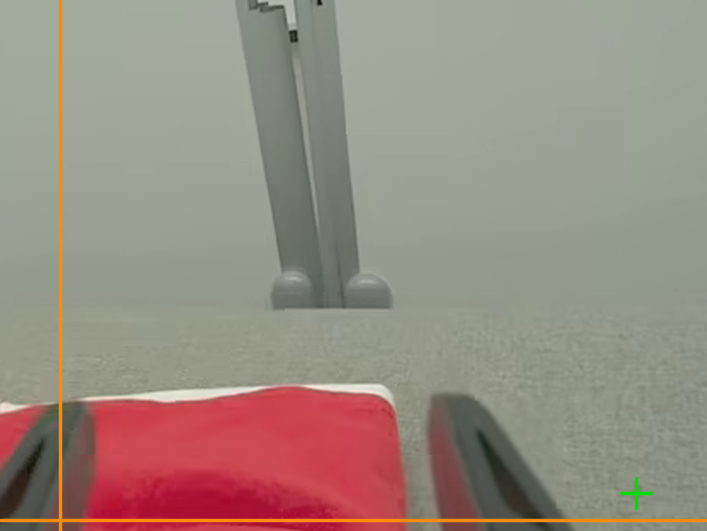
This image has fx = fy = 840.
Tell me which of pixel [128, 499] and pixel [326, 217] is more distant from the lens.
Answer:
pixel [326, 217]
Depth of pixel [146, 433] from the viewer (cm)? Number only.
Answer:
27
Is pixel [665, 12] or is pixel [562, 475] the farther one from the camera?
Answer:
pixel [665, 12]
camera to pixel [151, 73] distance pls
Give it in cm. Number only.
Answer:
72
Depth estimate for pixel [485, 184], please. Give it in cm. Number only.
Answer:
71
